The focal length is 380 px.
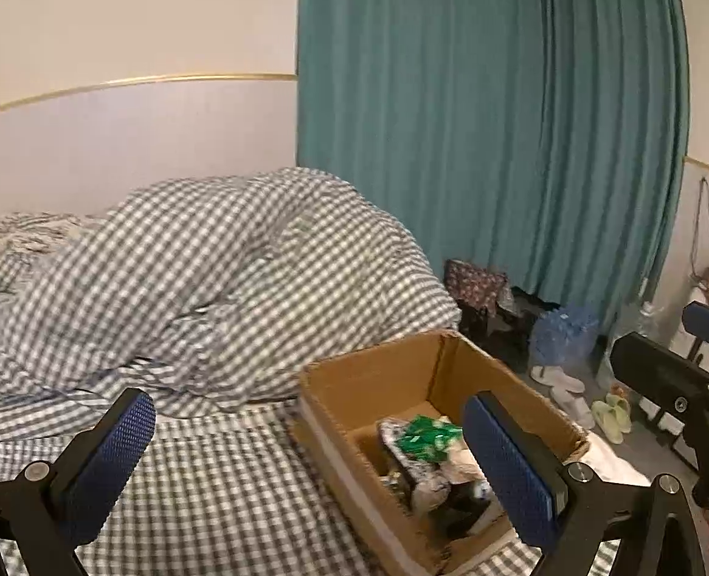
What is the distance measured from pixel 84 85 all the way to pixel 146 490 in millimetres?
1203

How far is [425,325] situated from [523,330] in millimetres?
1483

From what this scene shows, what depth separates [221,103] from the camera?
43.67 inches

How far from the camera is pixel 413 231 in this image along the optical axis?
1.840 meters

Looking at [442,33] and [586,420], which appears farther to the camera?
[442,33]

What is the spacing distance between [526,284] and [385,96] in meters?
1.559

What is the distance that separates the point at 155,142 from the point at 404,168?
1.067 metres

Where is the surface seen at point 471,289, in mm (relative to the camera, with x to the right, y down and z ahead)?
(641, 9, 1982)

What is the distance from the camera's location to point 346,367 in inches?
17.95

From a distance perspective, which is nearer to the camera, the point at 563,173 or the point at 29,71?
the point at 29,71

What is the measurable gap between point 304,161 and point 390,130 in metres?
0.417

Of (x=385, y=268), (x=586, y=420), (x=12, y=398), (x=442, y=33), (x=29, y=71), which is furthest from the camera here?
(x=442, y=33)

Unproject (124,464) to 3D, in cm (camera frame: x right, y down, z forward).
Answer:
(-6.3, 5.0, 8.2)

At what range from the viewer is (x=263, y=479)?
43.2cm

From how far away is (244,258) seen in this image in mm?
541

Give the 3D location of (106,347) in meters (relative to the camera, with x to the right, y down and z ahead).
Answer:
(-0.345, 0.085, 0.440)

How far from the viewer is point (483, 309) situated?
179.0 cm

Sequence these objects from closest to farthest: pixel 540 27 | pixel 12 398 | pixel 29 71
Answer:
pixel 12 398
pixel 29 71
pixel 540 27

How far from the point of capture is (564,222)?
79.16 inches

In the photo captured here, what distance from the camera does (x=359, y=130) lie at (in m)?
1.450

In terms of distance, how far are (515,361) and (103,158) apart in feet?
6.185

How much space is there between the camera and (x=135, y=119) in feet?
3.242

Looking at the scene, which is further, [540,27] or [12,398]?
[540,27]
